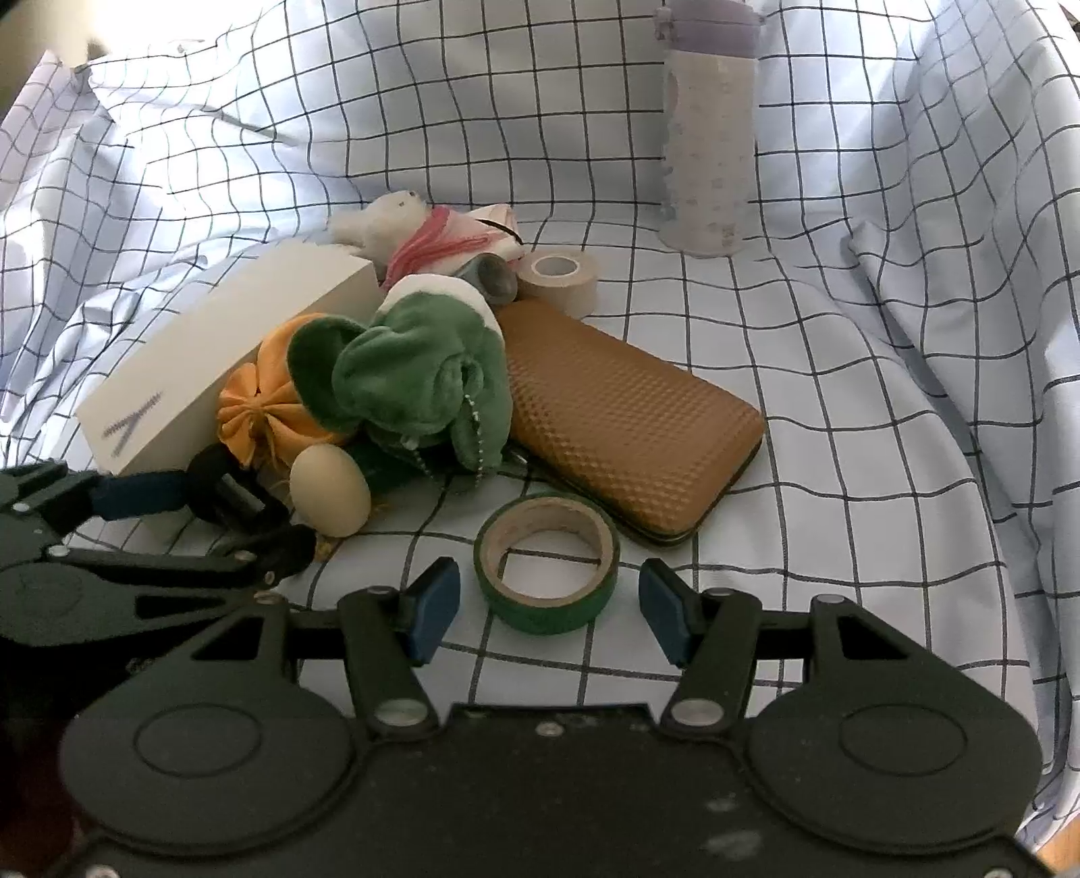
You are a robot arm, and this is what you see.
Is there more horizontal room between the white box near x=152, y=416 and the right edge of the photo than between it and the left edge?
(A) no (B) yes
B

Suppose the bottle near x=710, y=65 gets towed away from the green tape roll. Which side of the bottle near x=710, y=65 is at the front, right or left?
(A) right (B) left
A

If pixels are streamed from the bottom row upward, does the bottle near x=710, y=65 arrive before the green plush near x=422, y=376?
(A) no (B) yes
A

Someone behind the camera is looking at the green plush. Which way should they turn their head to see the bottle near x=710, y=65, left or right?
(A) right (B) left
A

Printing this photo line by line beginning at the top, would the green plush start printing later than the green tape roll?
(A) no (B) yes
A

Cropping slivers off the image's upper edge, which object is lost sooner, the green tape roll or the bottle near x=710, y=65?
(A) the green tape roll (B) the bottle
B

